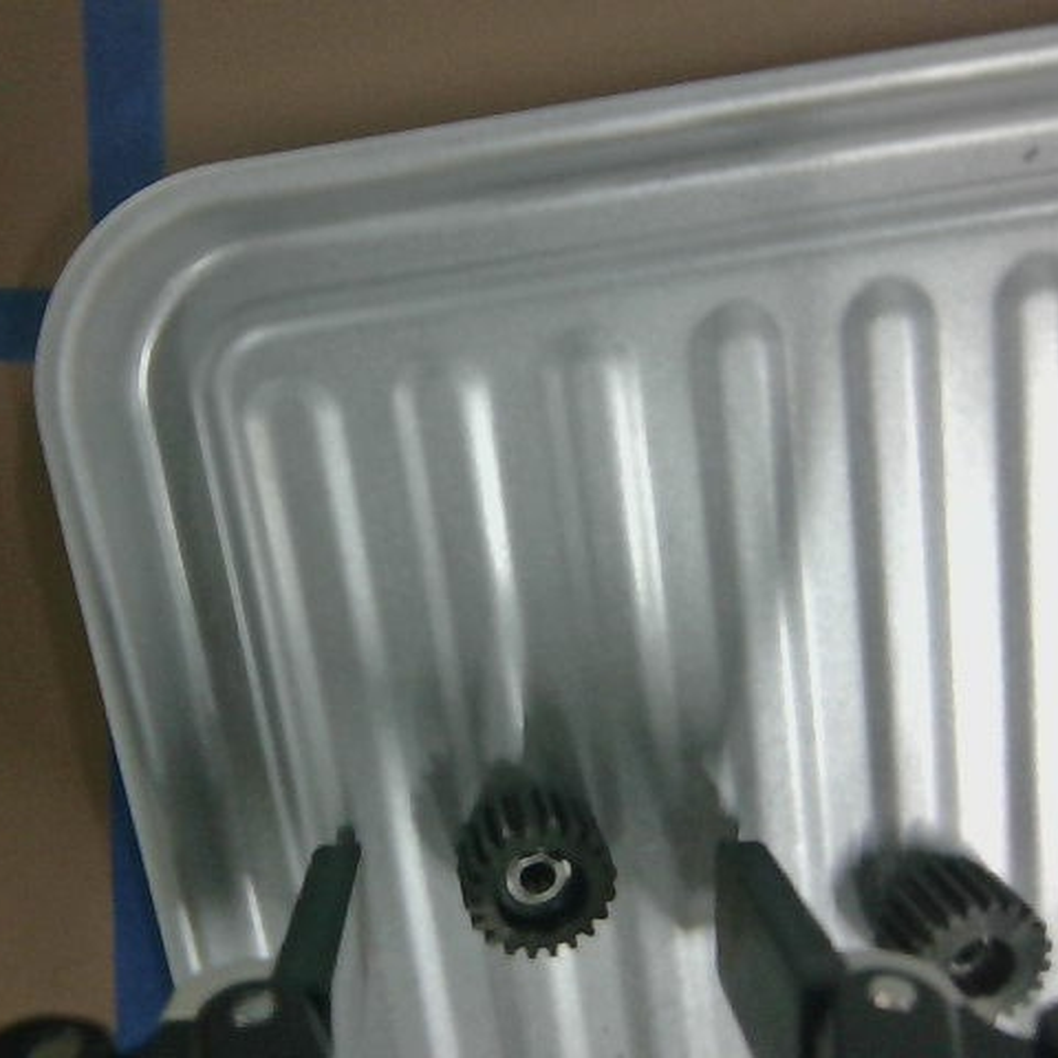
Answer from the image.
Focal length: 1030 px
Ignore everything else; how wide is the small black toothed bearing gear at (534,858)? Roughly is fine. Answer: 2 centimeters.
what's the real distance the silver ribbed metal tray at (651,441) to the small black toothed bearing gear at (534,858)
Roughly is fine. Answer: 6 centimeters.
